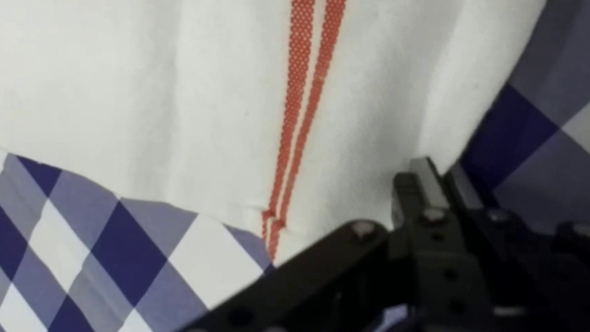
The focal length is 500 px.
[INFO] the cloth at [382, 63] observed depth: 16.1 centimeters
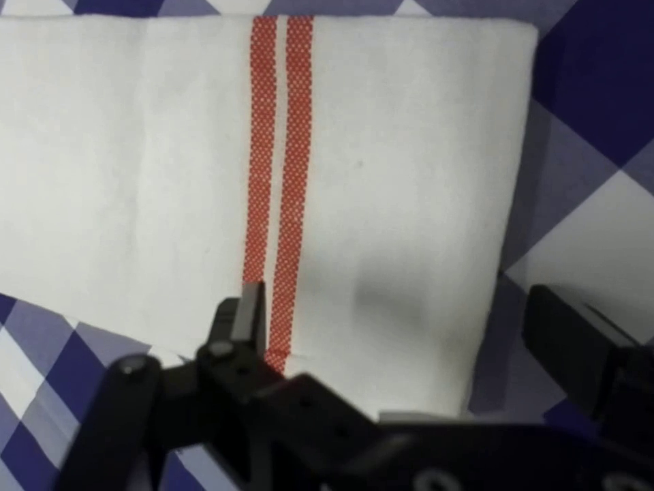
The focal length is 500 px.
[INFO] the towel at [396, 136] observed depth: 16.7 centimeters
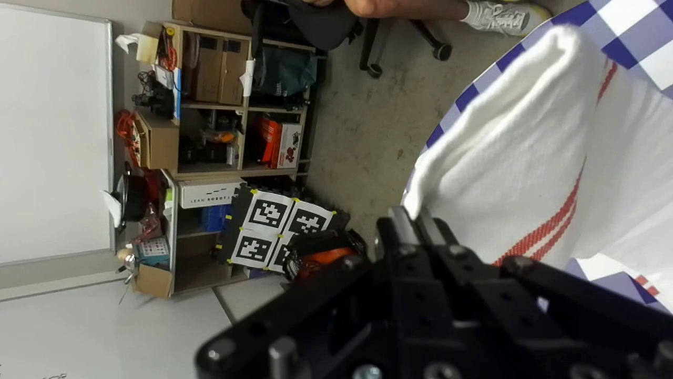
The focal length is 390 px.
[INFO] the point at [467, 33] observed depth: 150.8 centimeters
